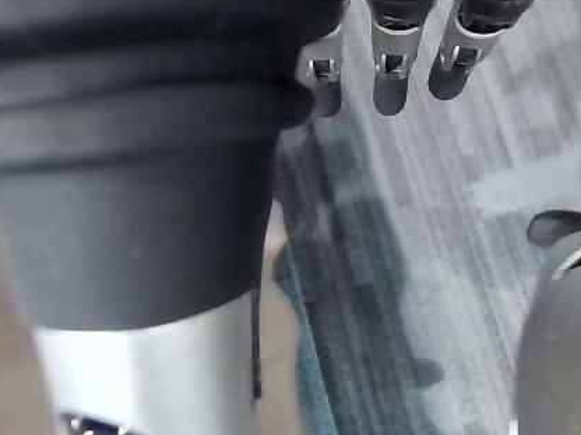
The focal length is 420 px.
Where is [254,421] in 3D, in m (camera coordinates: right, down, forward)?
(-0.006, 0.034, 0.073)

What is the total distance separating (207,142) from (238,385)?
1.50 inches

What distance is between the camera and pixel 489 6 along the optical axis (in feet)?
0.351

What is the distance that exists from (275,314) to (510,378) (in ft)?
1.138

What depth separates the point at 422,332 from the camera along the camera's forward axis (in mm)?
605

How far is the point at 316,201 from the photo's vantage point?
70.4 cm

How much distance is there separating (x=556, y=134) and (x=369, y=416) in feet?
1.606

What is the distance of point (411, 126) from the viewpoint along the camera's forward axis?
24.12 inches

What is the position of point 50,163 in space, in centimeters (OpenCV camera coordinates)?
(-2.5, -0.6, 4.8)

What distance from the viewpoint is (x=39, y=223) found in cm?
5.2

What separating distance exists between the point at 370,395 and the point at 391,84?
1.895 ft

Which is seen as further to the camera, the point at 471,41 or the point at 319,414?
the point at 319,414

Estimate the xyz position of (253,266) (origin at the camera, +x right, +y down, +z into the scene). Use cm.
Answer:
(-0.5, 0.7, 6.6)

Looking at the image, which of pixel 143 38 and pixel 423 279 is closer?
pixel 143 38

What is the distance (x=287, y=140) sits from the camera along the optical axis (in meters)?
0.736

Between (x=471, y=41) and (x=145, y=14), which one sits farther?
(x=471, y=41)

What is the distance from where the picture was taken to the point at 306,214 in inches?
28.17

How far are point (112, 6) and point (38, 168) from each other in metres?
0.019

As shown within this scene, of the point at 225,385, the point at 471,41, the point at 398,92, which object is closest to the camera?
the point at 225,385

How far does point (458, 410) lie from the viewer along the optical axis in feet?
1.898

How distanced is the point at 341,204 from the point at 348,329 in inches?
7.87

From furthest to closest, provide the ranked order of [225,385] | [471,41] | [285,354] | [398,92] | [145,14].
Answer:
1. [285,354]
2. [398,92]
3. [471,41]
4. [225,385]
5. [145,14]

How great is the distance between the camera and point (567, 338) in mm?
168
